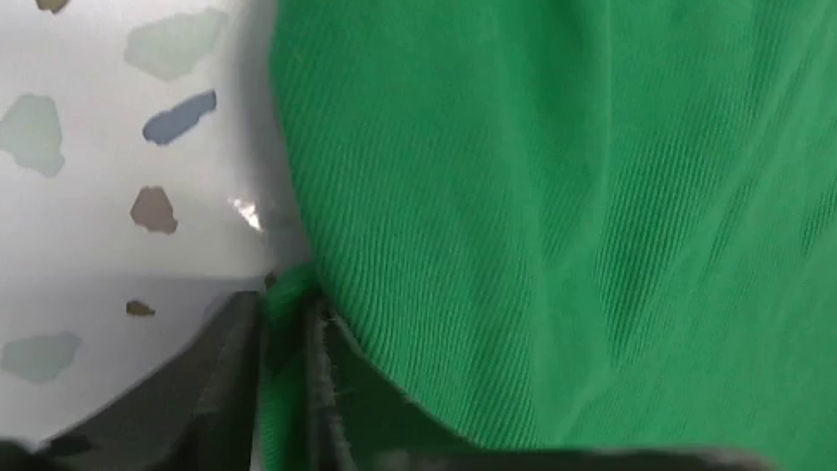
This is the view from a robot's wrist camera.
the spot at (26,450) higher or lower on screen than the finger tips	Lower.
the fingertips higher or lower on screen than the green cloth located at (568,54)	Lower.
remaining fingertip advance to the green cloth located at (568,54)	1.7 in.
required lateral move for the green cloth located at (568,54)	Right.
